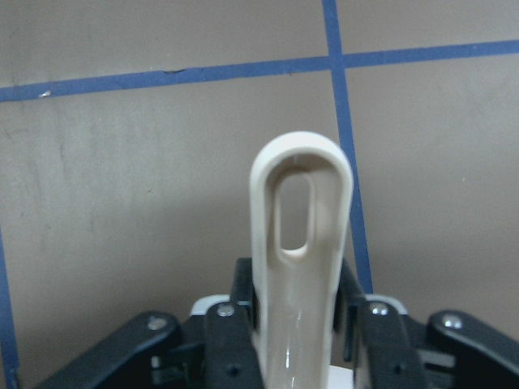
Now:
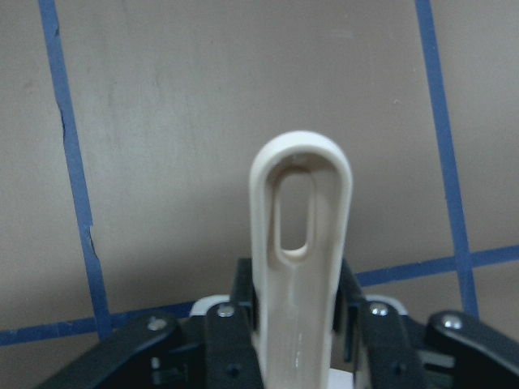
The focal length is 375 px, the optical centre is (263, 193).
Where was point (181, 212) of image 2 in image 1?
hidden
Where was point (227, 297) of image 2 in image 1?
on the gripper
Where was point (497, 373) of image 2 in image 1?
on the gripper
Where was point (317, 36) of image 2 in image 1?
hidden
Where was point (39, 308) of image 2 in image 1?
out of view
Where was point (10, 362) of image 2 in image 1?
out of view
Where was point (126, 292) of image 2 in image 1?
out of view
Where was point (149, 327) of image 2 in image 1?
on the gripper
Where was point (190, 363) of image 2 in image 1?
on the gripper
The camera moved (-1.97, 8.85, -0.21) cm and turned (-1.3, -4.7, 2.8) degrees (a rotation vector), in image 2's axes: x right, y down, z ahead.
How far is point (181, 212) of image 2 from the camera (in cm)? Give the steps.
Match in image 1: hidden, so can't triangulate
Depth ~ 24.8 cm
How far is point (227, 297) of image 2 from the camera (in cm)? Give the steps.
Match in image 1: it moves with the camera, so can't triangulate
Depth ~ 12.2 cm
